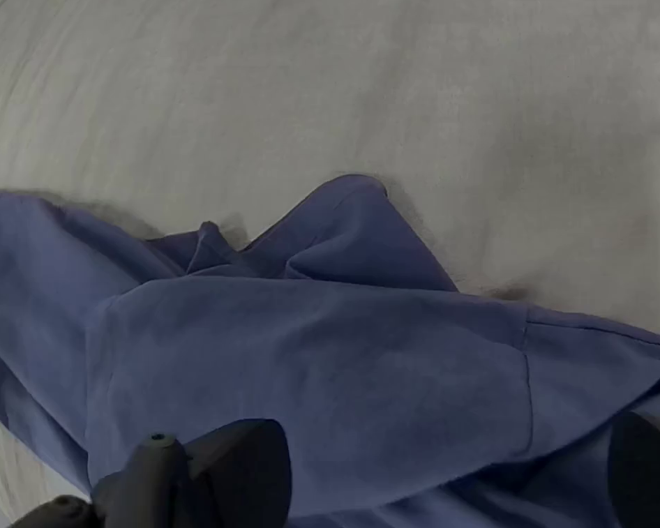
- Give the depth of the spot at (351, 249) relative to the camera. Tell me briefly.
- It's 0.220 meters away.
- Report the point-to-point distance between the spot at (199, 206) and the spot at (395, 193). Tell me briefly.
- Looks like 0.117 meters.
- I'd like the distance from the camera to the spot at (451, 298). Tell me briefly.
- It's roughly 0.192 meters from the lens.
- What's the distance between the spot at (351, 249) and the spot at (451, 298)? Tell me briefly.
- About 0.062 meters.
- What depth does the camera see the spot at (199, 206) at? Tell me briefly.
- Its depth is about 0.231 meters.
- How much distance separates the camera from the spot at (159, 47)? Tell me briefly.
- 0.287 meters or so.
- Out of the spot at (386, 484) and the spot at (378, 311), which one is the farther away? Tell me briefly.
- The more distant is the spot at (378, 311).
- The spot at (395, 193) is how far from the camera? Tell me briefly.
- Estimated at 0.194 meters.
